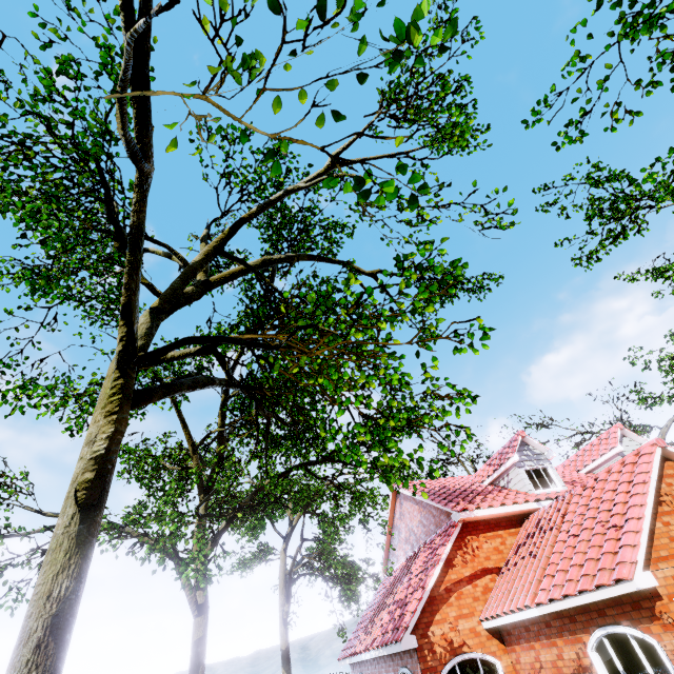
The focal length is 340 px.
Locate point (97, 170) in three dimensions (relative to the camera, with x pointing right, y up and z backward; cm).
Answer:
(-478, 333, -672)

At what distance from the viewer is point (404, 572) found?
1536cm

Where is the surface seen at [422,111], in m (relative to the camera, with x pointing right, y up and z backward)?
(2.48, 6.52, -9.73)

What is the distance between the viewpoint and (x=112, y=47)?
224 inches

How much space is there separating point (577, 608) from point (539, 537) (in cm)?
300

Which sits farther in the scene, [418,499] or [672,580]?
[418,499]

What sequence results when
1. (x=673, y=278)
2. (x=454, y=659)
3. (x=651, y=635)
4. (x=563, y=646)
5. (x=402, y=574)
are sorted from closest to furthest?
(x=651, y=635) → (x=563, y=646) → (x=454, y=659) → (x=402, y=574) → (x=673, y=278)

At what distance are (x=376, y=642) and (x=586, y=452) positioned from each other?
48.5 feet

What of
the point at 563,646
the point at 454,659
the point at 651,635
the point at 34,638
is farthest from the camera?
the point at 454,659

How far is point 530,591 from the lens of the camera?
9.20 meters

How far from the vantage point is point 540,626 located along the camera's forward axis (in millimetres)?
9180

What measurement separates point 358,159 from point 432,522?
1475 centimetres

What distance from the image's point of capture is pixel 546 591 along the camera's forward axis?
8.66 m

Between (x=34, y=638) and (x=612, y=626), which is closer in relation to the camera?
(x=34, y=638)

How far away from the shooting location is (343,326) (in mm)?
5598

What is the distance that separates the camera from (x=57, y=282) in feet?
26.0

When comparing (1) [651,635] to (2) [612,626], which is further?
(2) [612,626]

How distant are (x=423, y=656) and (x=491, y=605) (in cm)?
262

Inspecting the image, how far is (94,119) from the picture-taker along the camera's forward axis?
650 cm

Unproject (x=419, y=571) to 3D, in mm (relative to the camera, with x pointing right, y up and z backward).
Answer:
(3143, -8909, -12812)

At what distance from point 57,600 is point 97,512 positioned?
953mm

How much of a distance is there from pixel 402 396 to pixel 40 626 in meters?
4.87

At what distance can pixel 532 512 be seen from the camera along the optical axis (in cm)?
1363
